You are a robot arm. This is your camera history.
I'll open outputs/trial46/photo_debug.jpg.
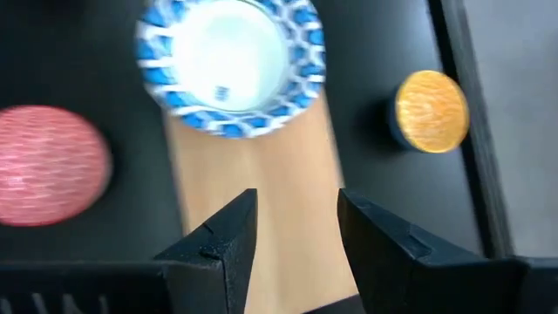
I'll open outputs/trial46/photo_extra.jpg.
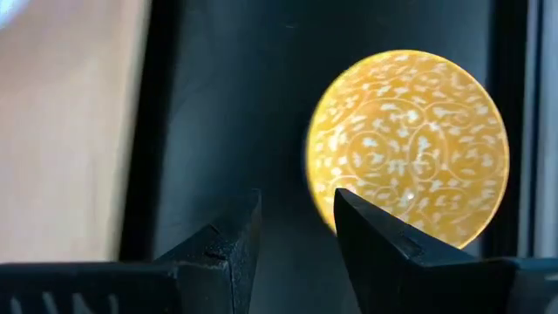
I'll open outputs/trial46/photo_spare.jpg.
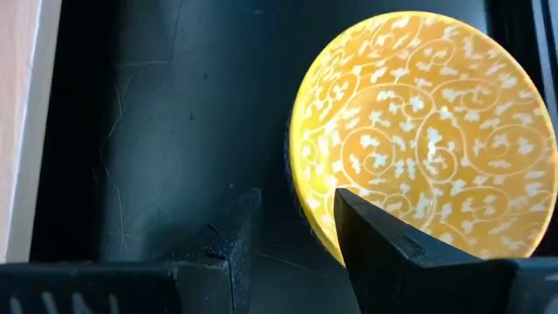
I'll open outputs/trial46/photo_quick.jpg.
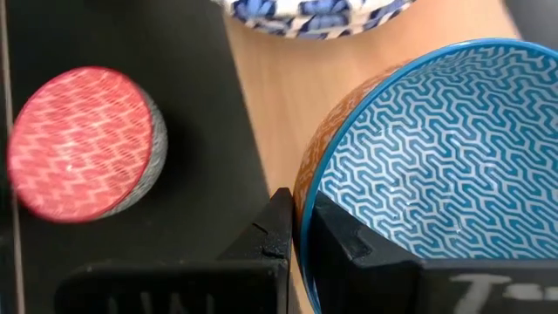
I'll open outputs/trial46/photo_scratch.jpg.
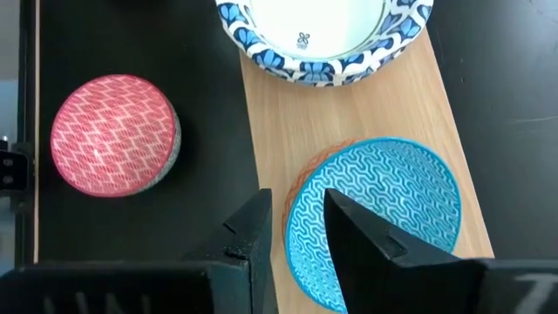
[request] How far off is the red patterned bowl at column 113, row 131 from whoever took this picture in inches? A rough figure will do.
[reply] 12 in.
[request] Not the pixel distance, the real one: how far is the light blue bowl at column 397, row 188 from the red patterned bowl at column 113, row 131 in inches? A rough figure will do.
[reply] 12 in.
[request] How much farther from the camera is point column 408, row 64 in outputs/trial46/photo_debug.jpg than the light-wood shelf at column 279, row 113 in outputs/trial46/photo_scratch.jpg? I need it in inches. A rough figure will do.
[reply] 8 in.
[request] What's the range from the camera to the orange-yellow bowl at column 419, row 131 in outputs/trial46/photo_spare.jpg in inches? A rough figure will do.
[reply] 7 in.
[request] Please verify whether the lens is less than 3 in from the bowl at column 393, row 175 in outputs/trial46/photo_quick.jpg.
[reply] No.
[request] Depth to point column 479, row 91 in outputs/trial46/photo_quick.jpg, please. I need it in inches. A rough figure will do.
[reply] 5 in.
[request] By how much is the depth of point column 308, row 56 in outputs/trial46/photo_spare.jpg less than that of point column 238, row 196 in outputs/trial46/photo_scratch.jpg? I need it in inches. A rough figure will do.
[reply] 5 in.
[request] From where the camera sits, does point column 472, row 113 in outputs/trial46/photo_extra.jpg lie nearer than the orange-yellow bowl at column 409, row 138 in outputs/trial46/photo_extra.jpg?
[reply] Yes.
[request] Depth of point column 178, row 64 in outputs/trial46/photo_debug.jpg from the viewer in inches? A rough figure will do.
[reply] 12 in.
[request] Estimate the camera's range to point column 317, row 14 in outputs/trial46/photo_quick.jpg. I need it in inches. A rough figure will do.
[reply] 6 in.
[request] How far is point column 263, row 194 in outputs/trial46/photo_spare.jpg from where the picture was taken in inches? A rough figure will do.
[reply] 6 in.
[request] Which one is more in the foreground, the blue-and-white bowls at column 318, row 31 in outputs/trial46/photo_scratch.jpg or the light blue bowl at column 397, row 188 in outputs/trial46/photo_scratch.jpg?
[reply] The light blue bowl.
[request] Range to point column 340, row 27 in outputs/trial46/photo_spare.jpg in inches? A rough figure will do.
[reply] 7 in.
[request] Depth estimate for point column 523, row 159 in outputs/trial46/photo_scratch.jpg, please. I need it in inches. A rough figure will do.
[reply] 12 in.
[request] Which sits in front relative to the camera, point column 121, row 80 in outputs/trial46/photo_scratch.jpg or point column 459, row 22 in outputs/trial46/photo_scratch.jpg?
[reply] Point column 121, row 80 in outputs/trial46/photo_scratch.jpg.
